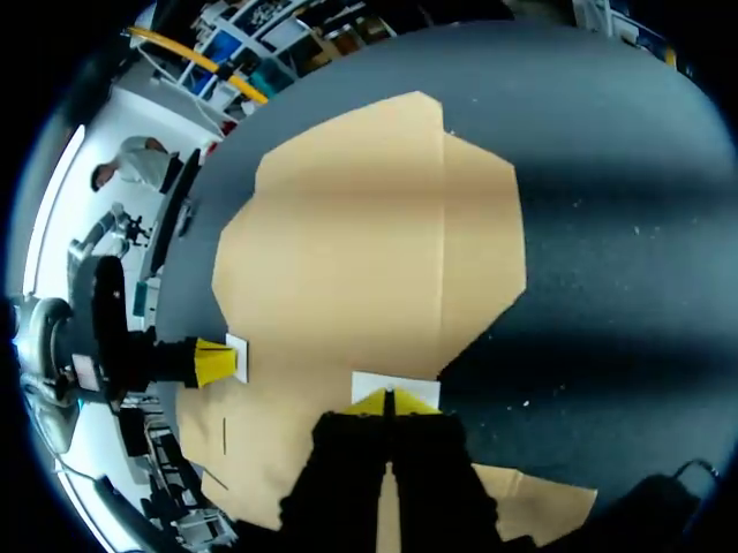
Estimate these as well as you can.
Q1. Any idea how far the surface at (496,452) is from the surface at (349,180), in millimeters? Digits only.
A1. 171

Q2. Any idea how far the surface at (268,439) is from the surface at (416,333), in millimeters? Digits only.
A2. 141

Q3. Any idea how far the surface at (407,327) is from the surface at (429,271), in millimeters? Digits only.
A3. 28

Q4. Which has more distance from the camera: the surface at (268,439) or the surface at (496,452)?
A4. surface at (268,439)

